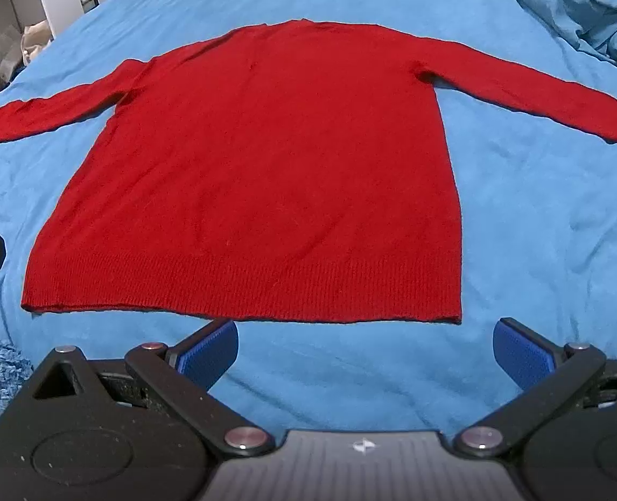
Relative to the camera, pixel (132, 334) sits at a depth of 331 millimeters.
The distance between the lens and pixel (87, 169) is 478 millimeters.
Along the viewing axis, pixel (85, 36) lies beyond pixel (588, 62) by 334 millimeters.
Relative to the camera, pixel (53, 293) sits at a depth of 364 millimeters.
